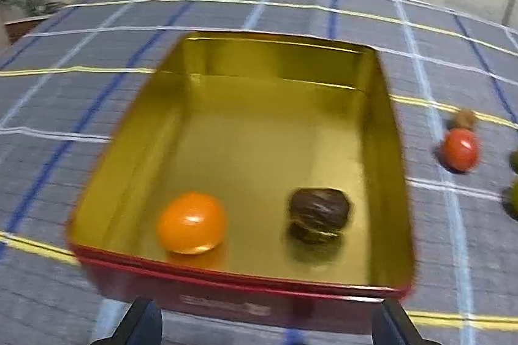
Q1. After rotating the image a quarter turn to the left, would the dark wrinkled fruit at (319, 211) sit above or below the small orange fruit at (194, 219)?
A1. Above

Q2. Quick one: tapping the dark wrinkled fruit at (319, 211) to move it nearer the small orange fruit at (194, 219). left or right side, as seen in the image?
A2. Right

